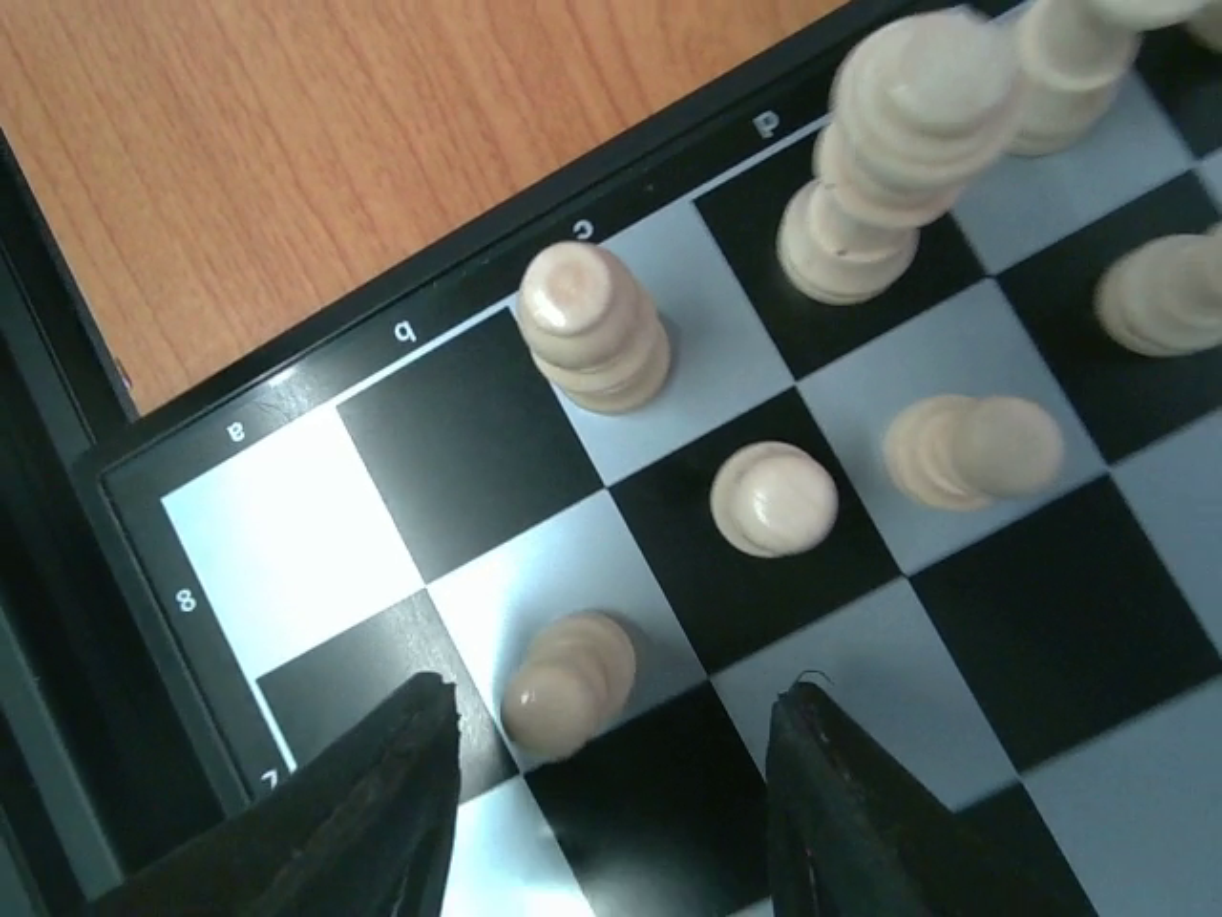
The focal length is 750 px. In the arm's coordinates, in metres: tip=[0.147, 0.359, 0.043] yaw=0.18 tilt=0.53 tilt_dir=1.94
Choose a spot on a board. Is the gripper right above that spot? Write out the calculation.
Board: at (375, 505)
Going straight down, the gripper lands at: (621, 717)
Error right in the picture ~ -0.040 m
Error up in the picture ~ 0.028 m
Picture right, in the arm's axes = (cos(yaw), sin(yaw)) = (cos(0.18), sin(0.18)) = (0.984, 0.179)
Picture up, in the arm's axes = (-sin(yaw), cos(yaw)) = (-0.179, 0.984)
Move = error right * picture right + error up * picture up = -0.040 * (0.984, 0.179) + 0.028 * (-0.179, 0.984) = (-0.044, 0.020) m
New position = tip + move = (0.147, 0.359) + (-0.044, 0.020) = (0.103, 0.379) m
Length of the move = sqrt((-0.044)**2 + 0.020**2) = 0.048 m
Lined up (within 0.02 m)? 0.048 >= 0.02, so no
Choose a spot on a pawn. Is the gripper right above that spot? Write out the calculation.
Pawn: at (957, 449)
Going straight down, the gripper lands at: (621, 717)
Error right in the picture ~ 0.040 m
Error up in the picture ~ 0.033 m
Picture right, in the arm's axes = (cos(yaw), sin(yaw)) = (cos(0.18), sin(0.18)) = (0.984, 0.179)
Picture up, in the arm's axes = (-sin(yaw), cos(yaw)) = (-0.179, 0.984)
Move = error right * picture right + error up * picture up = 0.040 * (0.984, 0.179) + 0.033 * (-0.179, 0.984) = (0.033, 0.040) m
New position = tip + move = (0.147, 0.359) + (0.033, 0.040) = (0.180, 0.399) m
Length of the move = sqrt(0.033**2 + 0.040**2) = 0.052 m
Lined up (within 0.02 m)? 0.052 >= 0.02, so no
